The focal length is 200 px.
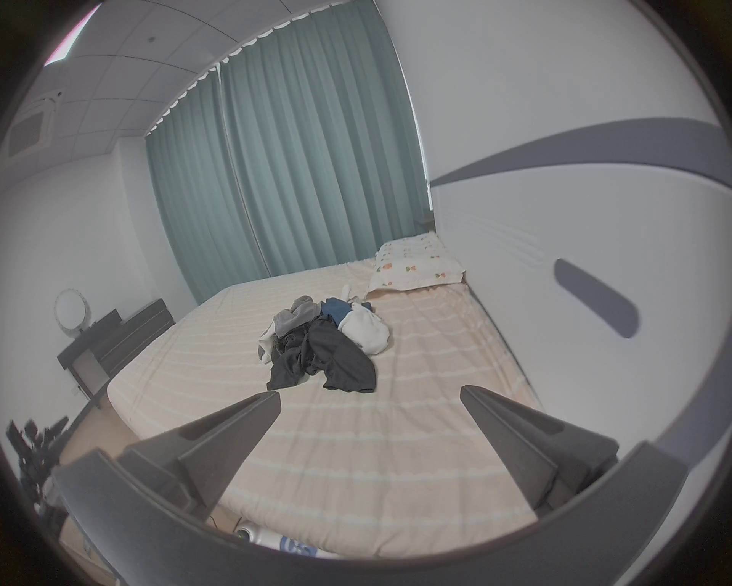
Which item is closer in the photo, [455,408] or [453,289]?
[455,408]

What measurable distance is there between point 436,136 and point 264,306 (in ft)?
4.289

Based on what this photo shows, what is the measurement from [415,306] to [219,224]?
7.583 feet

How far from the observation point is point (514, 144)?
25.0cm

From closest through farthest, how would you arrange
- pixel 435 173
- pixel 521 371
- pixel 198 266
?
pixel 521 371
pixel 435 173
pixel 198 266

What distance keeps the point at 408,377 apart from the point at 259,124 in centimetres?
224.3

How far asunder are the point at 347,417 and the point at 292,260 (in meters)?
1.809

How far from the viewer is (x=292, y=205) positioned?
168.0 cm

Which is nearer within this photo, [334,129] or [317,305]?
[317,305]

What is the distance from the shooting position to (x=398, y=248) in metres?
1.168

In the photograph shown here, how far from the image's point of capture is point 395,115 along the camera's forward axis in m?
1.229

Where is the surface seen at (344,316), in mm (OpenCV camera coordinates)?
(-65, 71, 602)

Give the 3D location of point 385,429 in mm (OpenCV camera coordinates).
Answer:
(40, 271, 346)

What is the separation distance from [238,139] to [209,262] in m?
1.527

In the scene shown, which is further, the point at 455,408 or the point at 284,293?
the point at 284,293

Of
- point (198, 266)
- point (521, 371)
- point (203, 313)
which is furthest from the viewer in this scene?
point (198, 266)

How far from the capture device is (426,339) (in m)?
0.561

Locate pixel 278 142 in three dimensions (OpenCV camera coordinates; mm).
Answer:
(-772, -1347, 1412)

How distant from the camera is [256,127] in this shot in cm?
135.1

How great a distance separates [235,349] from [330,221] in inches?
52.68

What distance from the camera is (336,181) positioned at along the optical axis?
1539 millimetres

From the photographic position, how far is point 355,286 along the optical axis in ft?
3.381

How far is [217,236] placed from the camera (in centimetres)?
193.8
